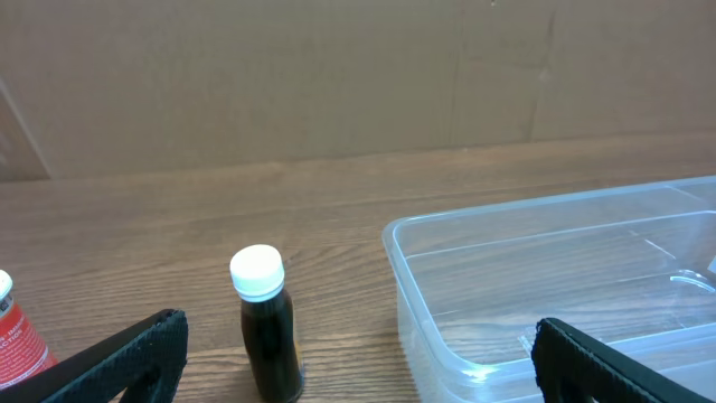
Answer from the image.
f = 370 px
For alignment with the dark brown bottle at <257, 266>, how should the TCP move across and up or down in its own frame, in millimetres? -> Left by 58 millimetres, down by 52 millimetres
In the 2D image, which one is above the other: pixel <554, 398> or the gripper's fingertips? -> The gripper's fingertips
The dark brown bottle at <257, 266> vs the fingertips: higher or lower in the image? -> Higher
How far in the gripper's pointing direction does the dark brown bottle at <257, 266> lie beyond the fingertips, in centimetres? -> 9.9 centimetres
